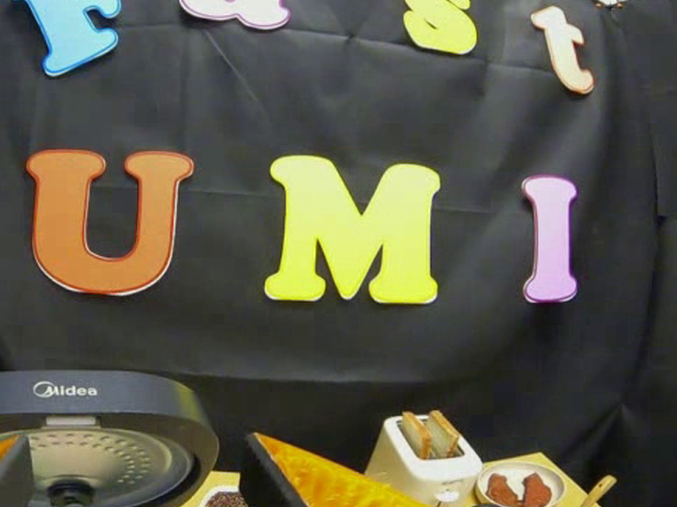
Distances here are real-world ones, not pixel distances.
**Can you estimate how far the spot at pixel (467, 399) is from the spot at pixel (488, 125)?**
0.618 meters

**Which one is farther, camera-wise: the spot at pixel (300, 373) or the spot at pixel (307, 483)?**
the spot at pixel (300, 373)

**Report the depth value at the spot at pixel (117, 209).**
0.723 meters

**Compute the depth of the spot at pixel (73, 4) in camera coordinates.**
0.673 meters

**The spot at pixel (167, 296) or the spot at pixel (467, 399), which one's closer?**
the spot at pixel (167, 296)

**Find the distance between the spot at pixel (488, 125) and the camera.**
0.888 meters

